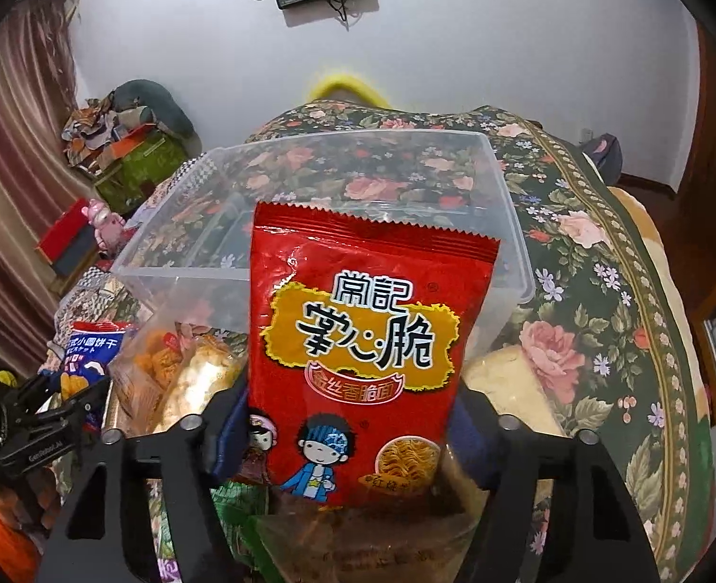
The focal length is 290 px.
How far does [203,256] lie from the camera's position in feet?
0.806

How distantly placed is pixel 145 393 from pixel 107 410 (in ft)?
0.232

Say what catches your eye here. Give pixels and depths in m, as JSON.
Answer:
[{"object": "red noodle packet", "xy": [366, 329], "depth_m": 0.092}]

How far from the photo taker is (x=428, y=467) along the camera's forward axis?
8.9 centimetres

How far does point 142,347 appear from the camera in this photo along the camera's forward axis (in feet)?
0.468

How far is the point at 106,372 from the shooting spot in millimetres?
163

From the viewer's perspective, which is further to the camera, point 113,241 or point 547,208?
point 113,241

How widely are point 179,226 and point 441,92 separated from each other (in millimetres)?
1331

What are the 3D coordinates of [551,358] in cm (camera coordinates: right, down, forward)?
(12.2, 4.2, 15.1)

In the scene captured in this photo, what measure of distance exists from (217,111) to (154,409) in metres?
1.660

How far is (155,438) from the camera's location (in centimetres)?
6.3

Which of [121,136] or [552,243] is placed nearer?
[552,243]

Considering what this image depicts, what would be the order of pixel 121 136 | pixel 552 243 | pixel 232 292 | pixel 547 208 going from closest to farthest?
pixel 232 292
pixel 552 243
pixel 547 208
pixel 121 136

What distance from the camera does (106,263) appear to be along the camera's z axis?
2.330 ft

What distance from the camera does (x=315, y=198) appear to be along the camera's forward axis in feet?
0.927

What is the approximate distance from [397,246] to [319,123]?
495mm

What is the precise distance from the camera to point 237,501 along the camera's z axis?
10.7 cm

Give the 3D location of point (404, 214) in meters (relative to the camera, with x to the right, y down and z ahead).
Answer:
(0.041, -0.068, 0.252)
